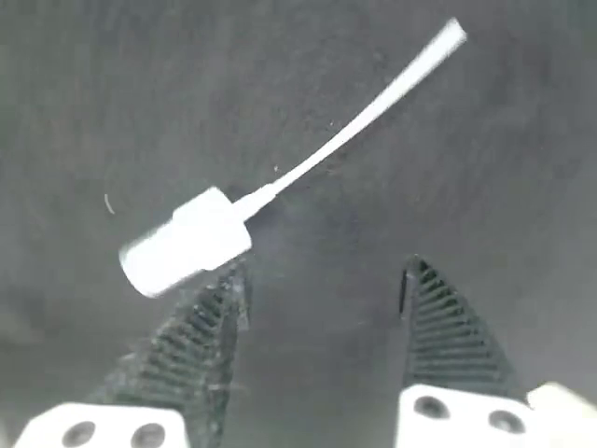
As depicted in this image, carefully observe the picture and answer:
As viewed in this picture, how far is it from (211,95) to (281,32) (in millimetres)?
31

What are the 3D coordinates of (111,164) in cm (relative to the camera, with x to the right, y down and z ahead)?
(-6.3, -1.9, 14.7)

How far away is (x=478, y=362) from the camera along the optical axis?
87 mm

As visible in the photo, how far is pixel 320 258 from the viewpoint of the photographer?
17.5cm

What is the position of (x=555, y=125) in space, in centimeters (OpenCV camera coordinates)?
(10.6, -3.8, 17.2)

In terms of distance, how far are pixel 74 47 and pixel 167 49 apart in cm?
2.8

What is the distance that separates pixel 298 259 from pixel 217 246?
3.3 cm

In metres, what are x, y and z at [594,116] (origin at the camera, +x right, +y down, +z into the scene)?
(0.124, -0.043, 0.173)

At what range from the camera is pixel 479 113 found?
16.4 centimetres

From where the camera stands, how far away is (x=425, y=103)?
159 millimetres

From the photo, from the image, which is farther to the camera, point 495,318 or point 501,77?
point 495,318

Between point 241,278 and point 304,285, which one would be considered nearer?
point 241,278

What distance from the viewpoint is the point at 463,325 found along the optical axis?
0.315 feet

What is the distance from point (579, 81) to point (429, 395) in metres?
0.152

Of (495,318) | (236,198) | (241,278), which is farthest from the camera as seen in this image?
(495,318)

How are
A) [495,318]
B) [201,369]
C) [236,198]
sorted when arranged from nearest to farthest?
[201,369] < [236,198] < [495,318]

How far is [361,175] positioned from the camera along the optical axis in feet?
0.541

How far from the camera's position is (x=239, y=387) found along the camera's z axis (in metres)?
0.192

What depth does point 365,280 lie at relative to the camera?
0.183 meters

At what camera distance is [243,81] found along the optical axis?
5.68 inches

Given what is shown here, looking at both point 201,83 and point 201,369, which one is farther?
point 201,83

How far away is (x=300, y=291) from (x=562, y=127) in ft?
0.415

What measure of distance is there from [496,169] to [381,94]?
0.200ft
